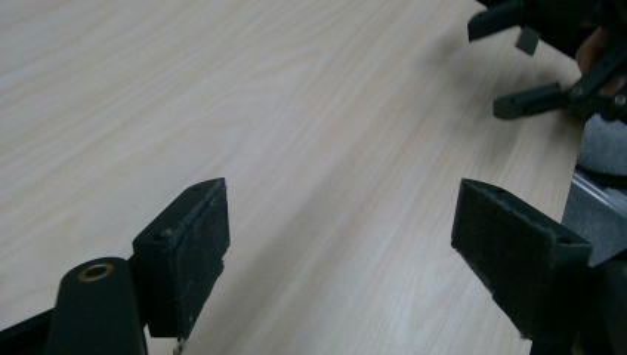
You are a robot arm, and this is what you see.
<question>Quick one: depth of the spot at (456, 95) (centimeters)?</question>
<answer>29.7 centimeters or so.</answer>
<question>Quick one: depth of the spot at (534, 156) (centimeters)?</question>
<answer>27.9 centimeters or so.</answer>
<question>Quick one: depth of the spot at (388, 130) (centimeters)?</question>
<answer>25.6 centimeters or so.</answer>
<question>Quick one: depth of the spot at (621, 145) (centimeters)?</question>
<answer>125.2 centimeters or so.</answer>
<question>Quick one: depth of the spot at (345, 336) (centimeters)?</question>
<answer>17.6 centimeters or so.</answer>
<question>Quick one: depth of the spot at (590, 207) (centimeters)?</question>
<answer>109.6 centimeters or so.</answer>
